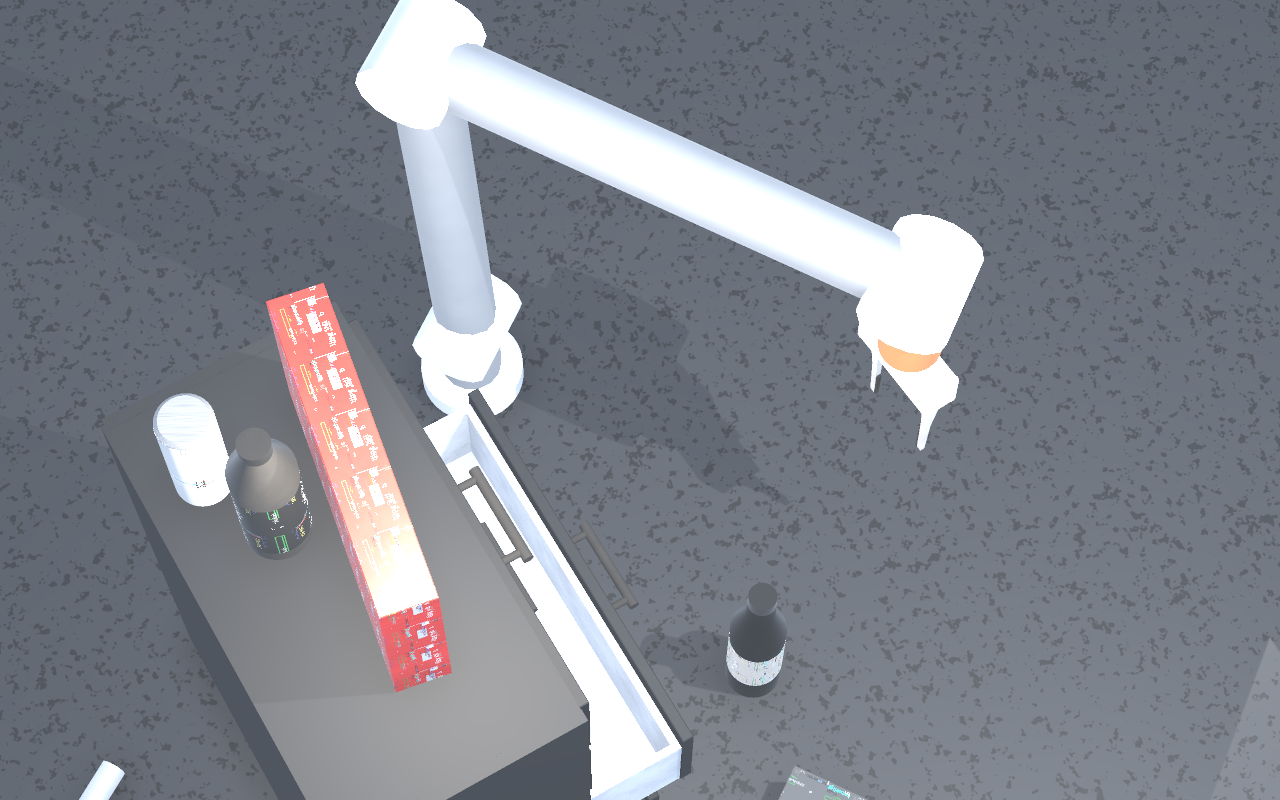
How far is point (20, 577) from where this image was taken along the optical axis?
117.24 inches

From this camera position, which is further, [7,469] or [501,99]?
[7,469]

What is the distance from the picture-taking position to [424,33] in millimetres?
2446

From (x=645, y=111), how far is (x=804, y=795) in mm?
887

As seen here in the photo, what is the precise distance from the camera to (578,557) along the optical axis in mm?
2699

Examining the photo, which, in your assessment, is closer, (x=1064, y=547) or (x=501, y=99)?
(x=501, y=99)

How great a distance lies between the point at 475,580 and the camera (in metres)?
2.379

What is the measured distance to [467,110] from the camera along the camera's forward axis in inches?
96.94

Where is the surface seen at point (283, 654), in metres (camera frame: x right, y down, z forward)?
(-0.312, 0.222, 2.349)

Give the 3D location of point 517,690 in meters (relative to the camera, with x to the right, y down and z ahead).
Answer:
(-0.107, 0.253, 2.336)

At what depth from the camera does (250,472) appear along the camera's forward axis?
2249 millimetres

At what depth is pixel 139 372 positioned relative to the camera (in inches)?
121.45

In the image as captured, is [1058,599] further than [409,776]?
Yes

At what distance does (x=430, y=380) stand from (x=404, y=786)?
0.825 m

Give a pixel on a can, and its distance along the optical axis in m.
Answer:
(192, 448), 2.290 m

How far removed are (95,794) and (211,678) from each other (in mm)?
179

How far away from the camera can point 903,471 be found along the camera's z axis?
119.65 inches

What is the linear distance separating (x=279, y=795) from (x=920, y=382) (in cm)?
80.6
